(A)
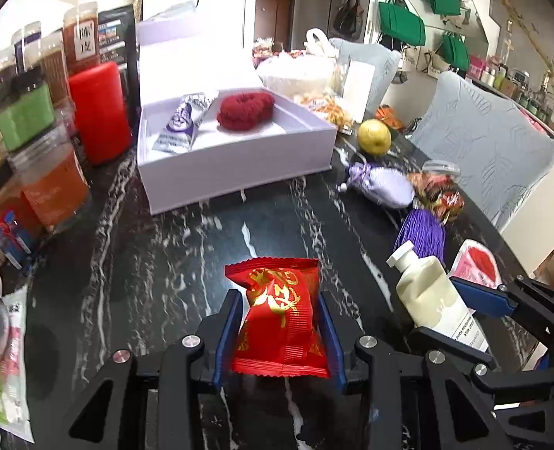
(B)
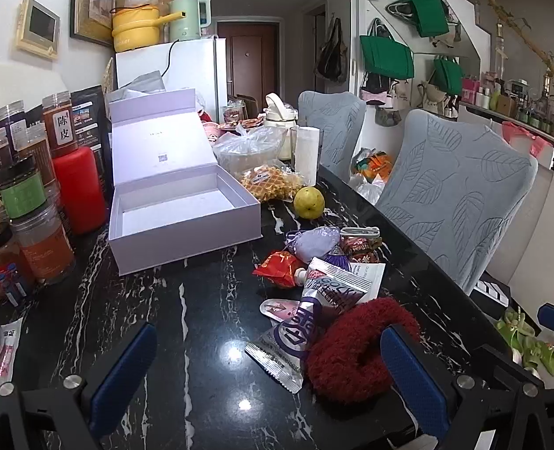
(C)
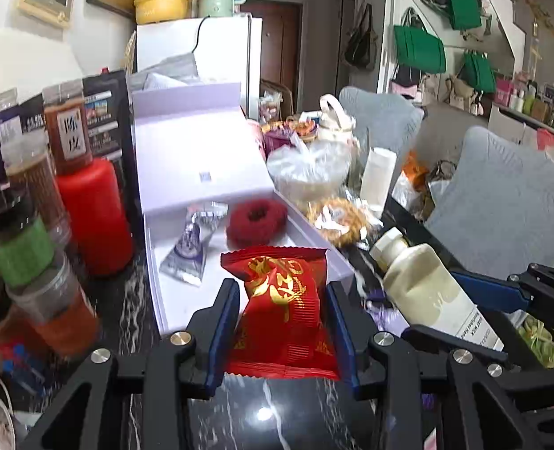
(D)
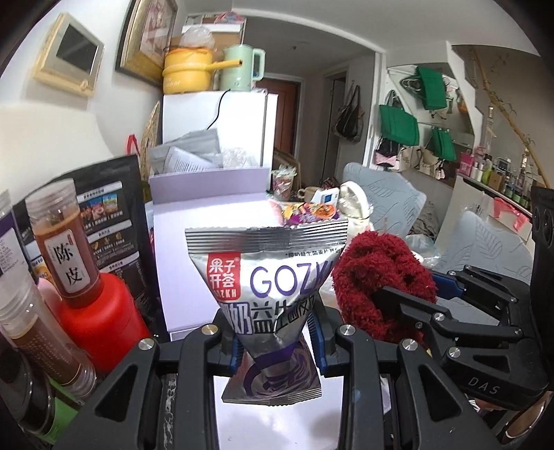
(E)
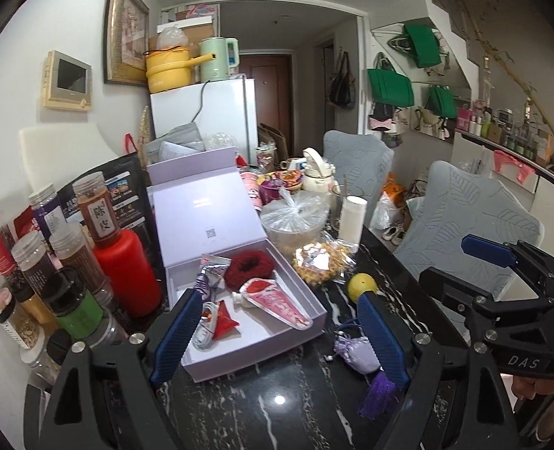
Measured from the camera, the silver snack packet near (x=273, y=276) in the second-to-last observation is 7.8 cm away.
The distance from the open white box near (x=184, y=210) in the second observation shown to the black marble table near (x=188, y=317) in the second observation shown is 25.8 cm.
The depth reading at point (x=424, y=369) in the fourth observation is 5.0 cm.
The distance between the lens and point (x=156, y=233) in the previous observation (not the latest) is 30.8 cm.
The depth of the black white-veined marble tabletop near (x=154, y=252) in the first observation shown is 18.7 cm.
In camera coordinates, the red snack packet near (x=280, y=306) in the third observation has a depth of 9.3 cm.
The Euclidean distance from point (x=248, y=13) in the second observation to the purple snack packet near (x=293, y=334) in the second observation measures 415.6 cm.
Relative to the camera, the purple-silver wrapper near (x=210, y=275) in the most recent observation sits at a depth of 39.3 cm.
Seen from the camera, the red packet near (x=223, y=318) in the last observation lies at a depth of 33.8 cm.
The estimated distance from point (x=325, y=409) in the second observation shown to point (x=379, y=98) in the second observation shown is 213.9 cm.
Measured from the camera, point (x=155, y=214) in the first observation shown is 21.9 cm away.
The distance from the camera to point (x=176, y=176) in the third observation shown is 42.0 cm.
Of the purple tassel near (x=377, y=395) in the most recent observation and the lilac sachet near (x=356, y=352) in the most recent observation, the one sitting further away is the lilac sachet.
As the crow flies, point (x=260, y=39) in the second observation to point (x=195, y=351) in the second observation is 426.8 cm.
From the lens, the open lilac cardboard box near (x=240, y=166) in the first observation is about 23.5 cm away.
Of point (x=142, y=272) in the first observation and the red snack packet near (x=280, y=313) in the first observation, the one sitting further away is point (x=142, y=272) in the first observation.
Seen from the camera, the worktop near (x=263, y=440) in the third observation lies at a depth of 19.0 cm.
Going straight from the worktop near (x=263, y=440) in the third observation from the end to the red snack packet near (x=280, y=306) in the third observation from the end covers 19.2 cm.
